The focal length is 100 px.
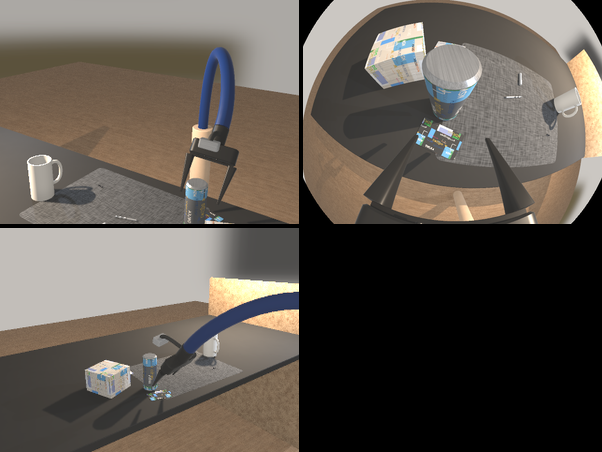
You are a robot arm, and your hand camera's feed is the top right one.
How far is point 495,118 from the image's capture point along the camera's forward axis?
21.1 centimetres

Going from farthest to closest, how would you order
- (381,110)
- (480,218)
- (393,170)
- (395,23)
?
(480,218), (395,23), (381,110), (393,170)

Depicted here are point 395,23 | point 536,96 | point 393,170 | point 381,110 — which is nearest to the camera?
point 393,170

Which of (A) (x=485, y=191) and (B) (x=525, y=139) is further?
(A) (x=485, y=191)

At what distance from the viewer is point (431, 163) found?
0.569 feet

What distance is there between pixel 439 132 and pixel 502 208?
1449 mm

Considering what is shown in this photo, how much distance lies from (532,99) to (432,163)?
0.32 meters

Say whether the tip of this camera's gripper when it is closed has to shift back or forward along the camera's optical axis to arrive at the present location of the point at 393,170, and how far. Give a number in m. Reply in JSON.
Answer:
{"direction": "back", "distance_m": 0.065}

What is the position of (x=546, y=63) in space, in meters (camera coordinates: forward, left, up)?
(0.332, -0.510, 0.261)

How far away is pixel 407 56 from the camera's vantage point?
0.458 ft

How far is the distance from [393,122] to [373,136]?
63 mm

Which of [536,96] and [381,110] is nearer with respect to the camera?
[381,110]

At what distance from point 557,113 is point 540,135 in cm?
17.1

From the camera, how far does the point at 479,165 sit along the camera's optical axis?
18.1 cm

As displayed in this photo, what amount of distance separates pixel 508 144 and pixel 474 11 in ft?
2.27

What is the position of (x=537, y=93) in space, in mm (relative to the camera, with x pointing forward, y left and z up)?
(253, -283, 62)

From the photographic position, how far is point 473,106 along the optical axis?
213 millimetres

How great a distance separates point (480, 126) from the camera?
0.665 ft

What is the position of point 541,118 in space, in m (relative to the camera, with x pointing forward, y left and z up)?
(0.230, -0.276, -0.020)

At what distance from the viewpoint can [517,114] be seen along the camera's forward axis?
0.22 m

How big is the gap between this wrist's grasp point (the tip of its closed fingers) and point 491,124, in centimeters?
10.7

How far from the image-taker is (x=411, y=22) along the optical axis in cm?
29.2

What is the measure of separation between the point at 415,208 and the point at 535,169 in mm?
1180

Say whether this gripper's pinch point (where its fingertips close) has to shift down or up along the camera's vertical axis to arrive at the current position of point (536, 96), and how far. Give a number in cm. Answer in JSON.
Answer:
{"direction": "up", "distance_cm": 8.7}

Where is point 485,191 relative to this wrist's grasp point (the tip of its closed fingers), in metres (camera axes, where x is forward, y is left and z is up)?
(0.673, -0.347, -0.805)

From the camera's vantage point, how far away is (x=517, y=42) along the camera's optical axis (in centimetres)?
32.7
